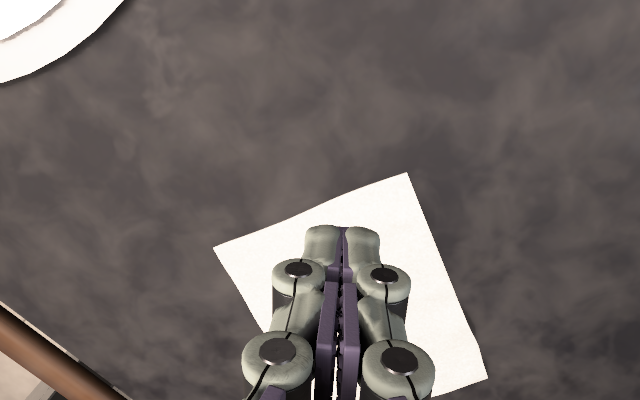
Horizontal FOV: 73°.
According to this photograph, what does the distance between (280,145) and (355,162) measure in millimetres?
57

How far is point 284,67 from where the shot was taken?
0.297 meters

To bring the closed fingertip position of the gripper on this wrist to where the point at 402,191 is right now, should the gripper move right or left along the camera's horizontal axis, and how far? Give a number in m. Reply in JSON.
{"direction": "right", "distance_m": 0.056}

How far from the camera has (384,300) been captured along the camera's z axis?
0.367 feet

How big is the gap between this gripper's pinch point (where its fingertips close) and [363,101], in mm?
191

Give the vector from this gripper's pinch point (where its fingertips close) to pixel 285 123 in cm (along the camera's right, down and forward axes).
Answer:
(-3.1, -8.1, 17.4)

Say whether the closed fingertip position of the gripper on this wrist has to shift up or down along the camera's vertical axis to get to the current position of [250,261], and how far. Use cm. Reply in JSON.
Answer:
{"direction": "down", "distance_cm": 2.6}

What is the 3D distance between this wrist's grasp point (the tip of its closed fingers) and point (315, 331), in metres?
0.033

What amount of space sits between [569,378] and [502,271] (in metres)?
0.131

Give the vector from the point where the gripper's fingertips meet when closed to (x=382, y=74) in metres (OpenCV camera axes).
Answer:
(0.036, -0.111, 0.156)

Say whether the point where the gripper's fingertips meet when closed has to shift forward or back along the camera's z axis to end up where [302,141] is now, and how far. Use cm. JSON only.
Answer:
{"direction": "forward", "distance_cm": 17.8}

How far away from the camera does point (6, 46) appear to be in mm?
298

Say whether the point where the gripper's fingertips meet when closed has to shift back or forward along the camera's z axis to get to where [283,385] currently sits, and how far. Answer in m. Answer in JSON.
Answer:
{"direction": "back", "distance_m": 0.053}

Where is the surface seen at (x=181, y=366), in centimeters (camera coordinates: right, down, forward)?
(-13.1, 15.8, 40.9)

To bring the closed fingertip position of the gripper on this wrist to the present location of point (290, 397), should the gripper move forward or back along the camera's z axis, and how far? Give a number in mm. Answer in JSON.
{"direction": "back", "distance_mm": 51}

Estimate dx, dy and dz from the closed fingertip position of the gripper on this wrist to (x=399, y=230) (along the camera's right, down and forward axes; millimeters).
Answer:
(56, -2, 199)

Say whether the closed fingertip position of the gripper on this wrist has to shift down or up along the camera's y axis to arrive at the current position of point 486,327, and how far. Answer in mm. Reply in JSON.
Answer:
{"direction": "down", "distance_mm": 83}

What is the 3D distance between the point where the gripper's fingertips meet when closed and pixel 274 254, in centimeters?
22.1

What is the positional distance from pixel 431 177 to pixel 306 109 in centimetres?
10.5

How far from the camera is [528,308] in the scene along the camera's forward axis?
358 mm
